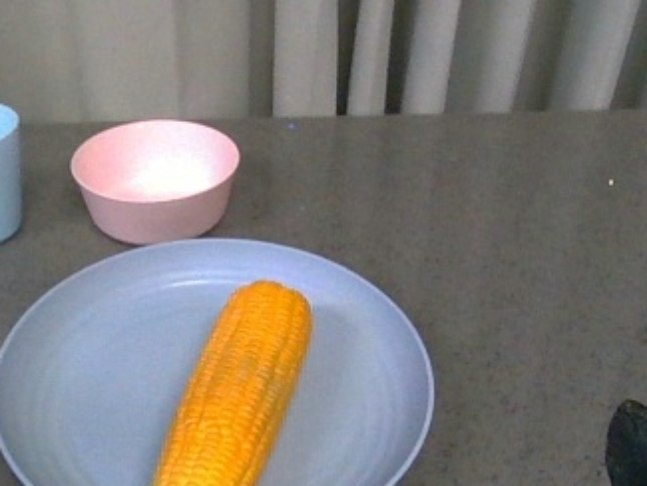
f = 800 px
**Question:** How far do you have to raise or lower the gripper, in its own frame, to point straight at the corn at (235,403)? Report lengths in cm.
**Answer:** It's 16.9 cm down.

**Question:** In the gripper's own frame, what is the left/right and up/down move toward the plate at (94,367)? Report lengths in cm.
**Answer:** You'd move 7.3 cm left and 20.5 cm down.

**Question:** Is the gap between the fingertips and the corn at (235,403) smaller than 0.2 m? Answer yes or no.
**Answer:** no

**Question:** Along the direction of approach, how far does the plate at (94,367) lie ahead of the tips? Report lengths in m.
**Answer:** 0.269 m.

